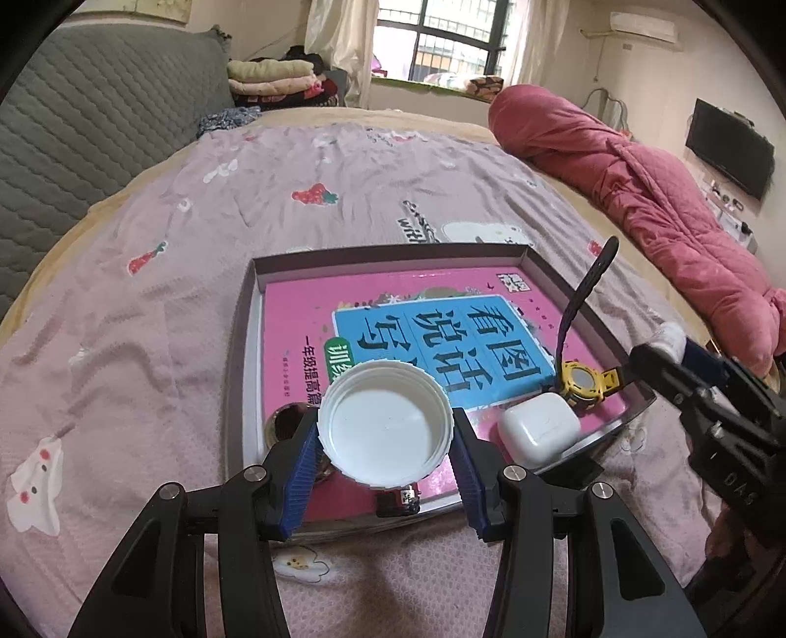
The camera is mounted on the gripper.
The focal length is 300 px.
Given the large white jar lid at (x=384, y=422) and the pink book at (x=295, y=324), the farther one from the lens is the pink book.
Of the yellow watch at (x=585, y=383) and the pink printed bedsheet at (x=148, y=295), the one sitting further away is the pink printed bedsheet.
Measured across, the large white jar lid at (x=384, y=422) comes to 50 mm.
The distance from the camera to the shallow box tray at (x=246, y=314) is 214 mm.
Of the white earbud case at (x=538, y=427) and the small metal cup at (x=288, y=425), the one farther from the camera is the white earbud case.
